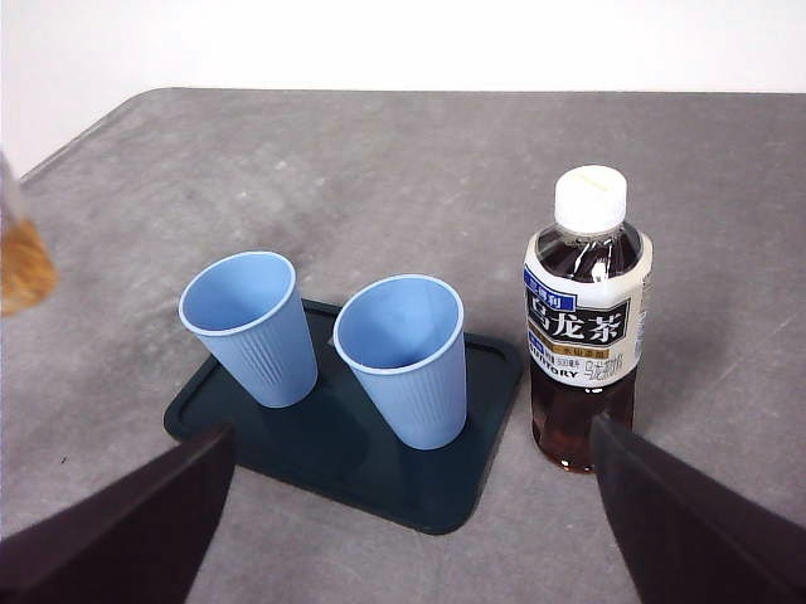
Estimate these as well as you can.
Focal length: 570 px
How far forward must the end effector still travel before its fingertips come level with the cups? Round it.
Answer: 24 cm
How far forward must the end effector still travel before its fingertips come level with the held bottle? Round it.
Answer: 22 cm
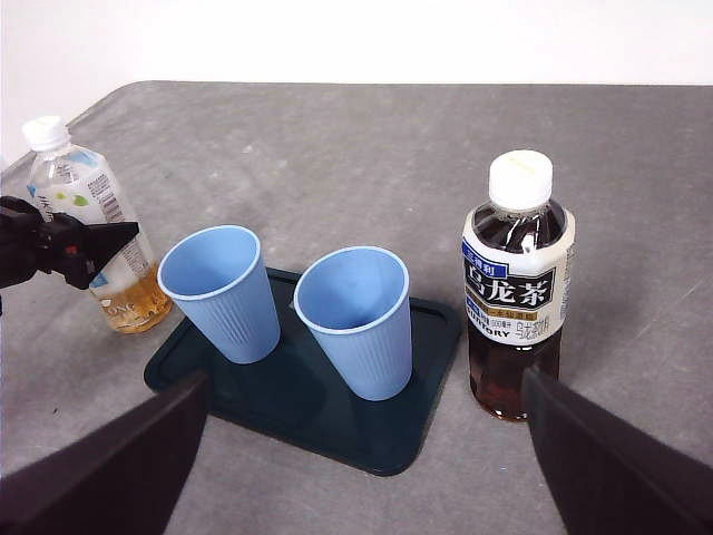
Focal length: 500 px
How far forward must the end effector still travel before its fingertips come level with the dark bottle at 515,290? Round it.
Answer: 15 cm
